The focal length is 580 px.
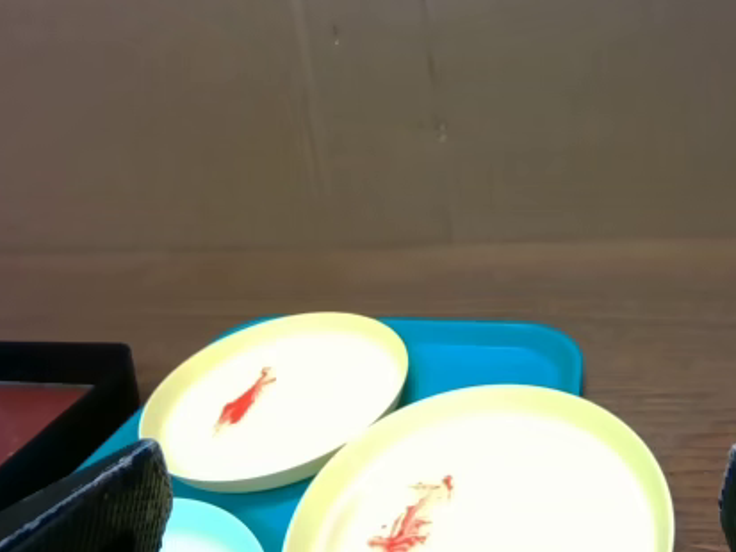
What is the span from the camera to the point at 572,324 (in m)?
0.447

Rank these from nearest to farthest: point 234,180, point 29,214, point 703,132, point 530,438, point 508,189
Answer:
point 530,438, point 703,132, point 508,189, point 234,180, point 29,214

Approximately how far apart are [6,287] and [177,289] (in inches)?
10.14

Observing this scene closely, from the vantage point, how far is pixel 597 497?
0.279 metres

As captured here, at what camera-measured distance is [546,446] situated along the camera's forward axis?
0.316m

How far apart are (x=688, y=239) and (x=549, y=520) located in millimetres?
381

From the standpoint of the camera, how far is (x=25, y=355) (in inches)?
19.96

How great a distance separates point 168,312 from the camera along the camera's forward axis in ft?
2.017

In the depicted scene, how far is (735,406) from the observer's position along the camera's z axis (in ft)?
1.082

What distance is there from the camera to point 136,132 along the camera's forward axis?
73.7cm

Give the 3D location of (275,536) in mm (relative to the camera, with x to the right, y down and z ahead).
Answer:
(-48, 139, 320)

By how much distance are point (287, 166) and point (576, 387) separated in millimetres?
440

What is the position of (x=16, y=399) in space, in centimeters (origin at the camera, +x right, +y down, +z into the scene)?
(-27.8, 9.9, 50.2)

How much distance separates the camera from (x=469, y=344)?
17.39 inches

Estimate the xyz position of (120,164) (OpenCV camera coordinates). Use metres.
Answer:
(-0.308, -0.141, 0.768)

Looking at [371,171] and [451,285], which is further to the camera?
[371,171]

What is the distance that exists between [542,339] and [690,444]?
0.127 m

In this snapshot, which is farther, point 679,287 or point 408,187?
point 408,187

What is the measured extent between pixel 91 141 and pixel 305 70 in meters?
0.319

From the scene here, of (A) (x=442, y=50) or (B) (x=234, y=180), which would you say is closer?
(A) (x=442, y=50)

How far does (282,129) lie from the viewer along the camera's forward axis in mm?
661

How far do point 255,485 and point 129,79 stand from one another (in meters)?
0.548

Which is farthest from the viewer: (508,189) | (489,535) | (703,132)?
(508,189)
